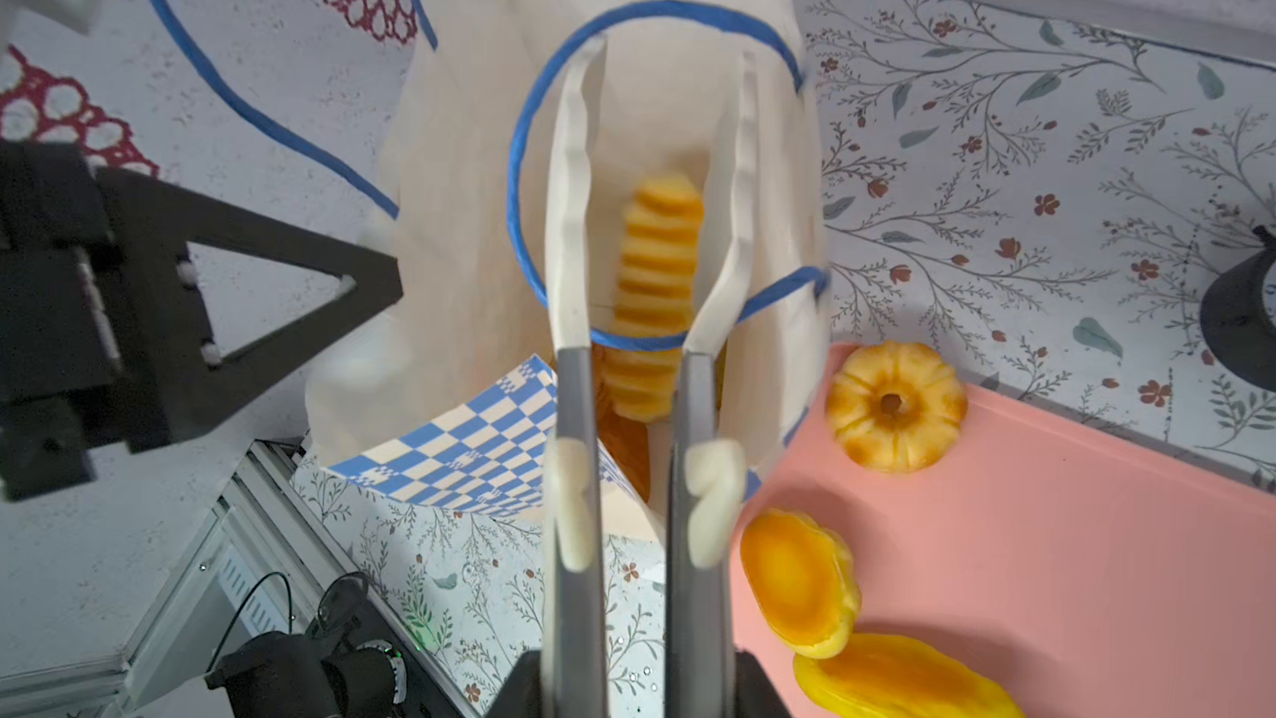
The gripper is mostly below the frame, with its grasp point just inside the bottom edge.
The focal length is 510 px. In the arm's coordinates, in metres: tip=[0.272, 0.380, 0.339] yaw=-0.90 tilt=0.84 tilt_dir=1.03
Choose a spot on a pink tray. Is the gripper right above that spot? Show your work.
Pink tray: at (1167, 605)
Spot straight below the gripper: (634, 681)
Error right in the picture ≈ 0.218 m
Error up in the picture ≈ -0.006 m, ignoring height (the point only appears above the landing spot because of the viewpoint)
Picture right, in the arm's axes = (cos(yaw), sin(yaw)) = (cos(-0.90), sin(-0.90)) = (0.622, -0.783)
Picture up, in the arm's axes = (-sin(yaw), cos(yaw)) = (0.783, 0.622)
Move = error right × picture right + error up × picture up = 0.218 × (0.622, -0.783) + (-0.006) × (0.783, 0.622) = (0.131, -0.174) m
Target = tip + move = (0.272, 0.380) + (0.131, -0.174) = (0.403, 0.206) m
Distance to move = √(0.131² + (-0.174)²) = 0.218 m
Lined up (within 0.02 m)? 0.218 ≥ 0.02, so no
